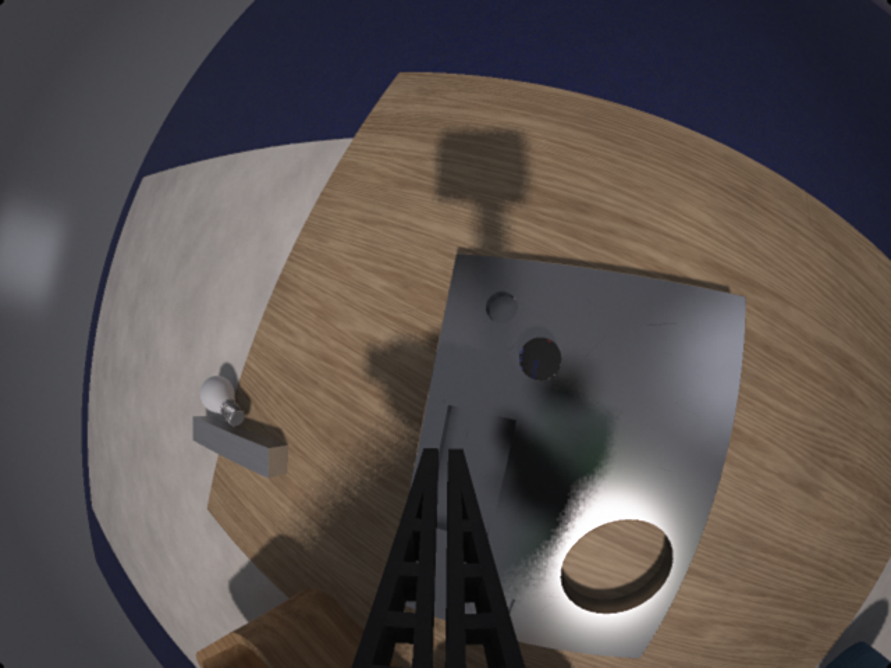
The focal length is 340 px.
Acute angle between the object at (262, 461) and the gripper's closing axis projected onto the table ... 4 deg
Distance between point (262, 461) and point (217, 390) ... 0.063 metres
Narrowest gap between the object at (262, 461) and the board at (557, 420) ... 0.092 metres
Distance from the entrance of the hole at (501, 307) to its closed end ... 0.008 metres
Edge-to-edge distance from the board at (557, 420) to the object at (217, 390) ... 0.132 metres
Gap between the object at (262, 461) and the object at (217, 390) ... 0.004 metres
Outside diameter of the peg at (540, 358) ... 0.017 metres
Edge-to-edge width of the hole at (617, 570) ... 0.054 metres
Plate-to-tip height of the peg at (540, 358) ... 0.010 metres
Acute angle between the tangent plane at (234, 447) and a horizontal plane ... 0 deg
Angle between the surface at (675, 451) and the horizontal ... 0 deg
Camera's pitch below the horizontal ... 69 deg
